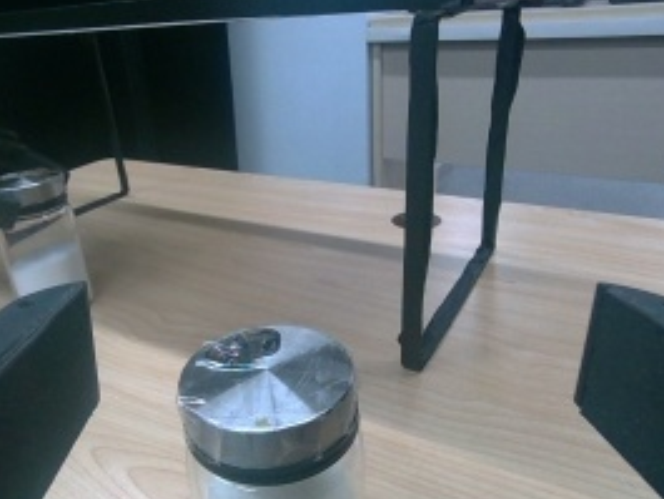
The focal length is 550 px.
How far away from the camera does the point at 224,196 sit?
0.83m

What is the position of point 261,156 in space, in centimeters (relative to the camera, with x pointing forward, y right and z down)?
(230.8, -30.0, -39.1)

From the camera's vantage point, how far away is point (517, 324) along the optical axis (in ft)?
1.55

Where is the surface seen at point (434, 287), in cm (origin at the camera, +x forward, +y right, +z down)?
(53.2, 9.7, 3.6)

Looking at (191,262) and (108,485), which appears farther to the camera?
(191,262)

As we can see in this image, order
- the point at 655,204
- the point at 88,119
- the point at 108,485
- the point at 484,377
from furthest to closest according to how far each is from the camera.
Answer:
the point at 655,204, the point at 88,119, the point at 484,377, the point at 108,485

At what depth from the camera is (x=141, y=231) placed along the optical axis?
2.283 feet

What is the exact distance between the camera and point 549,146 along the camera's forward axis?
1809mm

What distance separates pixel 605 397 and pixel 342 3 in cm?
29.0

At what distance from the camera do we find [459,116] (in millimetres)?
1904

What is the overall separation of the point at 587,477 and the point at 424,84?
0.25 meters

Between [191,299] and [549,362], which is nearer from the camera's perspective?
[549,362]

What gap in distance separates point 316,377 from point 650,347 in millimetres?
92

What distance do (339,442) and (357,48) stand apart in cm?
194.8

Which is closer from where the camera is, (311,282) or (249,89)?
(311,282)

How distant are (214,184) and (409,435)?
2.082ft

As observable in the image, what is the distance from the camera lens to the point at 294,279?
1.839ft

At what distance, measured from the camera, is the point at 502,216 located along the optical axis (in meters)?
0.71

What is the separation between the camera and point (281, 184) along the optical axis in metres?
0.88

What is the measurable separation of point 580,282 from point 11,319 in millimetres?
546

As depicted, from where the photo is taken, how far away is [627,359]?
89 mm

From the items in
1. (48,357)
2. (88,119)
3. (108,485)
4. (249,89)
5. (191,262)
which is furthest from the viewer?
(249,89)

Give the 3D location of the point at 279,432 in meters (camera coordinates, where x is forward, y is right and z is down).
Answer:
(0.140, -0.014, 0.048)
